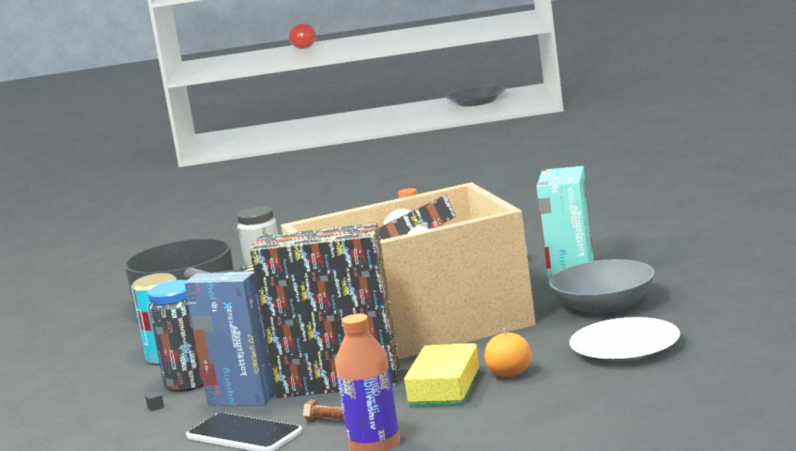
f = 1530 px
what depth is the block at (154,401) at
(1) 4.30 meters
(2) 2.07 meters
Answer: 2
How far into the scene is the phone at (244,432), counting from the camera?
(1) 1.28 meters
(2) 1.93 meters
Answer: 2
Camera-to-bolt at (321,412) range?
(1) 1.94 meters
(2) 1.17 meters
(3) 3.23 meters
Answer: 1
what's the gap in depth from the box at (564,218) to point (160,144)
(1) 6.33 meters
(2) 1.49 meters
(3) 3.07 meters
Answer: 2
